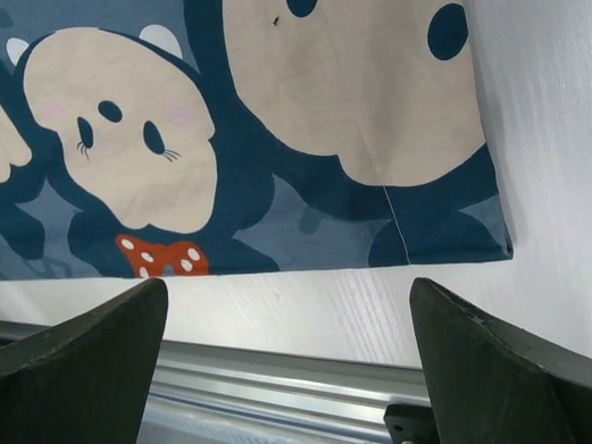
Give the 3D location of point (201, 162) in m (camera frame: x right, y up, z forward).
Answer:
(-0.051, 0.032, 0.242)

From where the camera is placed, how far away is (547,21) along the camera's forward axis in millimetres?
142

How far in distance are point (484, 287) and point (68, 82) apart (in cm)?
24.7

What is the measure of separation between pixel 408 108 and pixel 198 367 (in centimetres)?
32.0

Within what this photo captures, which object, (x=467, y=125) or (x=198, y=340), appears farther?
(x=198, y=340)

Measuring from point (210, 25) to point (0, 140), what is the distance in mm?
210

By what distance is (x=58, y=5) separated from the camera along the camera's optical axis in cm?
21.7

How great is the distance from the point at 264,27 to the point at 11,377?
15.6 cm

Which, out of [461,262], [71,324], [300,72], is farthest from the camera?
[461,262]

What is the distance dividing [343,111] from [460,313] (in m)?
0.108

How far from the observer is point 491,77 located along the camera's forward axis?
15.9 centimetres

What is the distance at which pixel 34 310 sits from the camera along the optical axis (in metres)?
0.493

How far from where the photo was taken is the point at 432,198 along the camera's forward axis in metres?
0.197

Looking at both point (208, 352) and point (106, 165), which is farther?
point (208, 352)

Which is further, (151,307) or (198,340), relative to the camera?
(198,340)

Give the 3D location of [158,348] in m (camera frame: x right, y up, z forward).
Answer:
(-0.043, -0.040, 0.140)

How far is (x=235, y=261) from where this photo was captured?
280 mm

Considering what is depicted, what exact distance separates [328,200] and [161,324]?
0.349 ft

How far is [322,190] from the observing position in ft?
0.717

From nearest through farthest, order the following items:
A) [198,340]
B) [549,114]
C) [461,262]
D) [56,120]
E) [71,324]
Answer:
[71,324] → [549,114] → [461,262] → [56,120] → [198,340]

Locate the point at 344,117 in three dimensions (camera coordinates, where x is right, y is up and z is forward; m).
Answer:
(0.021, 0.045, 0.190)

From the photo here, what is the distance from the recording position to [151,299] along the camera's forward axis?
0.131 m

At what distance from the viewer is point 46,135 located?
0.934 feet
